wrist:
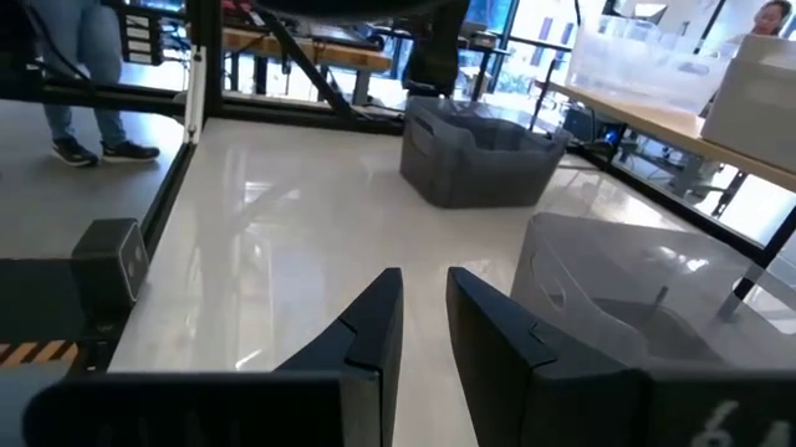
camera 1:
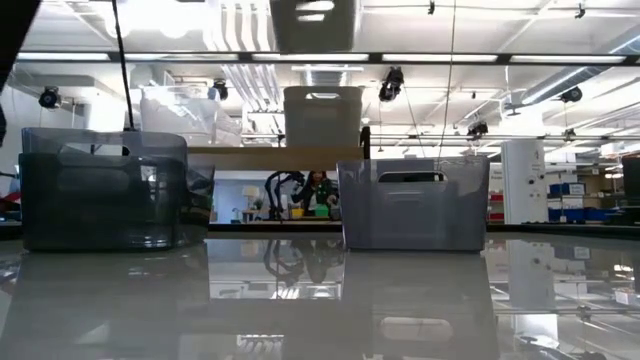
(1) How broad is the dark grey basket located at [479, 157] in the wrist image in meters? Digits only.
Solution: 0.198
